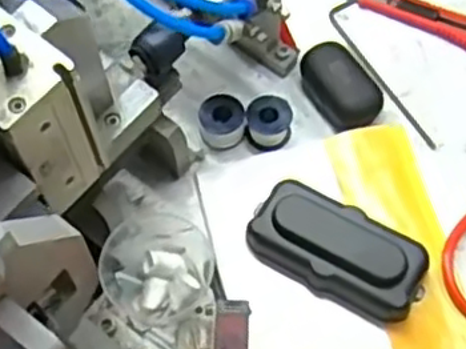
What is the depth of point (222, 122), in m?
0.524
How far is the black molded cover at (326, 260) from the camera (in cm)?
48.8
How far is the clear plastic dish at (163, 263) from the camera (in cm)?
49.5
